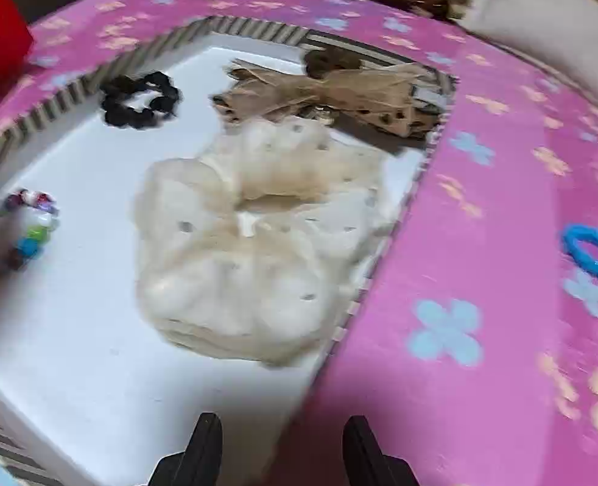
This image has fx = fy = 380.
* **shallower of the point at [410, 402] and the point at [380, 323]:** the point at [410, 402]
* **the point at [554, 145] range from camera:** 30.1 centimeters
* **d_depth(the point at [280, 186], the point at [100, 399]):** 4.5 centimeters
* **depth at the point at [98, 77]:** 22.8 centimeters
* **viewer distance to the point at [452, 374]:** 14.1 centimeters
